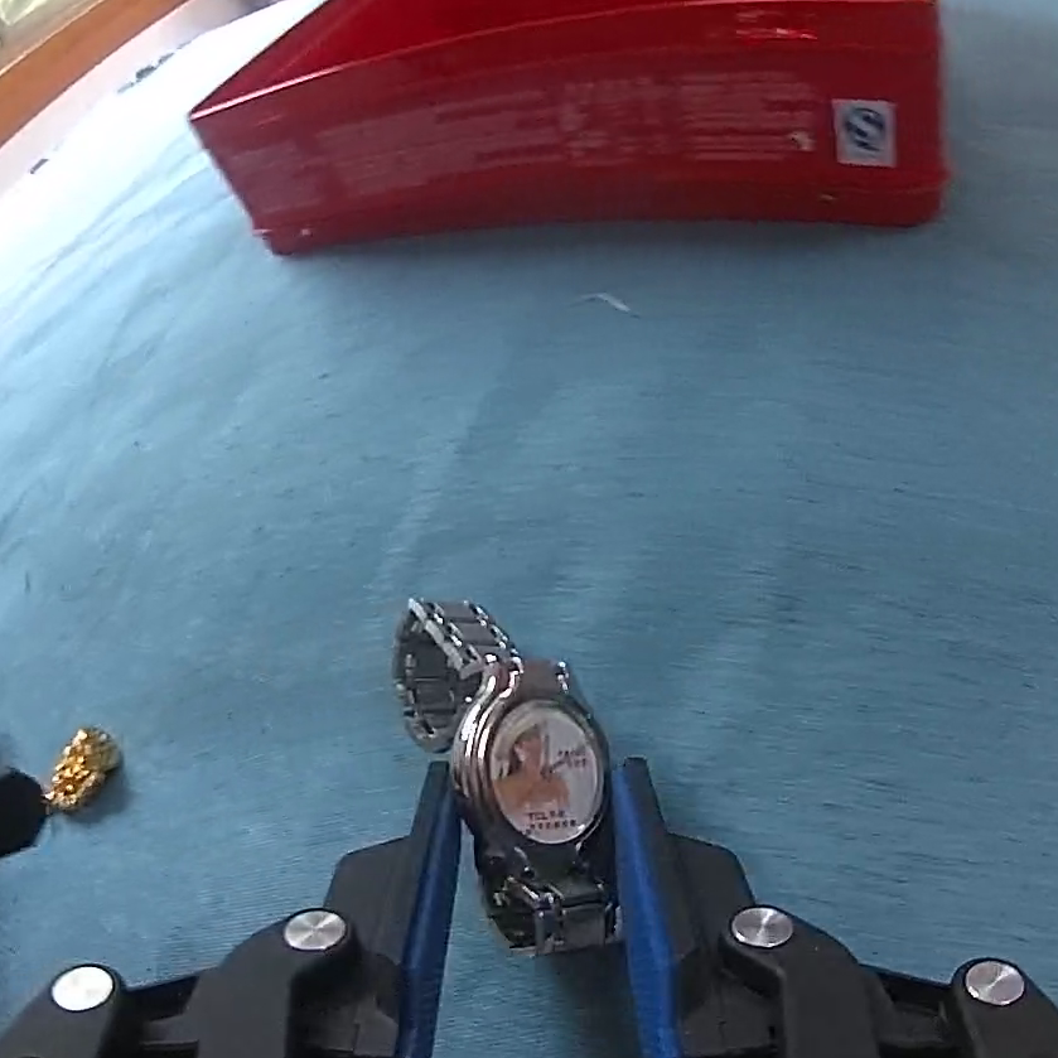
Check whether the silver wristwatch at pixel (531, 763) measures more than 4 cm from side to side. Answer yes or no. Answer: No.
Depth check: which is nearer the camera, the silver wristwatch at pixel (531, 763) or the red tray at pixel (706, 47)? Answer in a sentence. Answer: Weighing the silver wristwatch at pixel (531, 763) against the red tray at pixel (706, 47) for camera distance, the nearer is the silver wristwatch.
